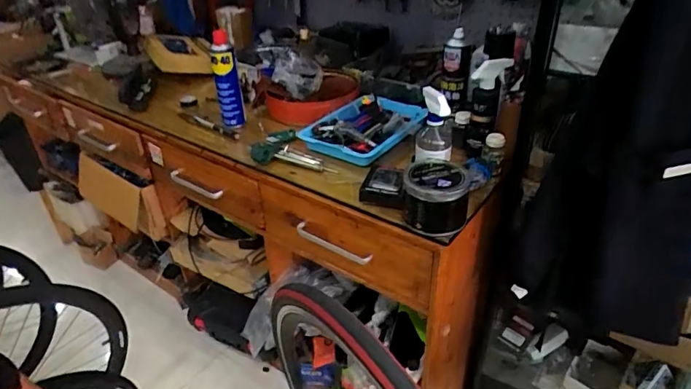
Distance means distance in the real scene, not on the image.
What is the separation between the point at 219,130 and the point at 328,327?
3.030 feet

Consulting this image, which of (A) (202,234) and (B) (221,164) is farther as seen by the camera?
(A) (202,234)

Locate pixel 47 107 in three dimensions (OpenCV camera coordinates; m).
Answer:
(-1.087, -0.317, 1.715)

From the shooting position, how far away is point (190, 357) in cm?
166.0

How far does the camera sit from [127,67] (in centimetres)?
165.2

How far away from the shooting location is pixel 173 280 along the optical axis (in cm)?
189.0

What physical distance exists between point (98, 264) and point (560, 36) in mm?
2020

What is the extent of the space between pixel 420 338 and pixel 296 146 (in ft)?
1.986

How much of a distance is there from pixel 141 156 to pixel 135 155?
0.032 meters

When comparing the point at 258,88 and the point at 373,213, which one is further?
the point at 258,88

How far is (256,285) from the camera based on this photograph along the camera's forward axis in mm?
1408

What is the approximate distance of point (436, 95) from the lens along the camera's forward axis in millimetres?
931

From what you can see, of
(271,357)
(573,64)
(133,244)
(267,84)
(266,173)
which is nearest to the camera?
(573,64)

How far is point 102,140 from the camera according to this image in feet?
4.982

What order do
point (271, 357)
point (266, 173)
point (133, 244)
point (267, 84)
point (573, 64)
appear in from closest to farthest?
point (573, 64) → point (266, 173) → point (267, 84) → point (271, 357) → point (133, 244)

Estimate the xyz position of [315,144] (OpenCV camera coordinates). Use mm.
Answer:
(-75, -124, 1170)

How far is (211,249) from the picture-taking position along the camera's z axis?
1.468 meters

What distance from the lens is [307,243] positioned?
1.110m

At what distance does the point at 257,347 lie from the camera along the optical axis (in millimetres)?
1405

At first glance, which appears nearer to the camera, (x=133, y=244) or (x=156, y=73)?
(x=156, y=73)

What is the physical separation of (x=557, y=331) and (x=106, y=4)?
5.978 feet

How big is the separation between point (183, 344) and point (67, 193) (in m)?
0.938

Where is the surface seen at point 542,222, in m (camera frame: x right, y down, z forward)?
(0.445, 0.063, 1.064)
